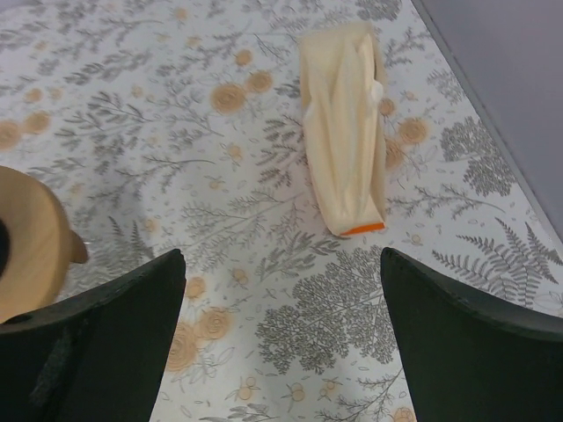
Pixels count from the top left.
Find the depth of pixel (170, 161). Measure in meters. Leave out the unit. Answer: 0.371
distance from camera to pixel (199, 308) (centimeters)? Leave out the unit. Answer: 33.0
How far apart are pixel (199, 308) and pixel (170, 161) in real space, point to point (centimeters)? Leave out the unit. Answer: 15.9
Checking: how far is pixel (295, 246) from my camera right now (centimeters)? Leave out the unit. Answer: 34.0
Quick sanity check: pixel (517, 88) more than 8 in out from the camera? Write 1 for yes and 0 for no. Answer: 1
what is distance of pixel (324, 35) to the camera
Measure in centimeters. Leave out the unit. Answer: 25.5
